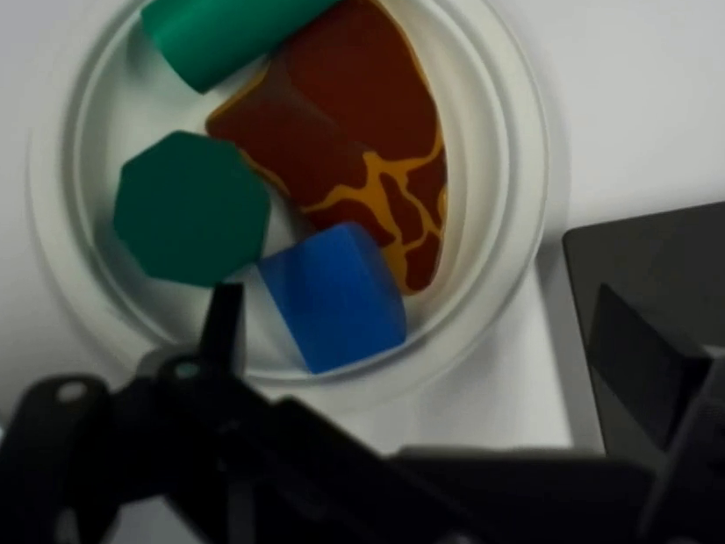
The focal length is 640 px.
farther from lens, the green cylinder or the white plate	white plate
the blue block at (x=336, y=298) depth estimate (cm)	16.9
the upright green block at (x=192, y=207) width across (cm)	4.0
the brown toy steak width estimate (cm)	6.8
